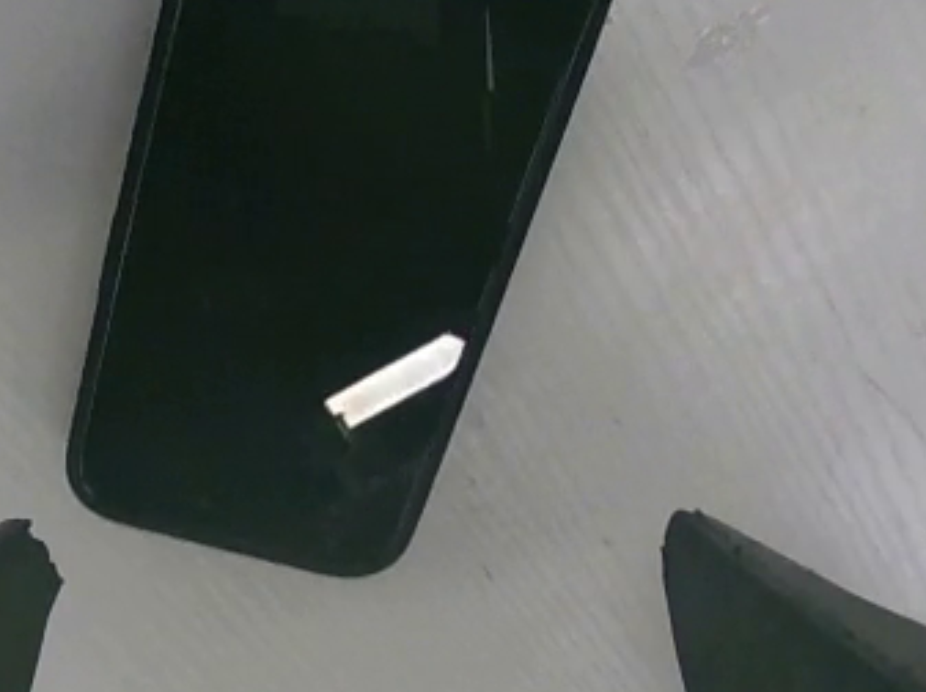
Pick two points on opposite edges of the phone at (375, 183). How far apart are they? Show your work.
Physical size ≈ 7.5 cm
Opposite edges: (141, 106), (524, 233)
Apparent size = sqrt((524 - 141)^2 + (233 - 106)^2) = 404 px
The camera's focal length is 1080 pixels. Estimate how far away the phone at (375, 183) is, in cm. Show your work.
Depth = focal length * physical size / apparent size = 1080 * 7.5 / 404 = 20.0 cm
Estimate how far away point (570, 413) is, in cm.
22.9
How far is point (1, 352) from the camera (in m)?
0.224
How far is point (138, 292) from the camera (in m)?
0.210
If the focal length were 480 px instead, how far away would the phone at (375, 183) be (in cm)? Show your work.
Depth = focal length * physical size / apparent size = 480 * 7.5 / 404 = 8.9 cm
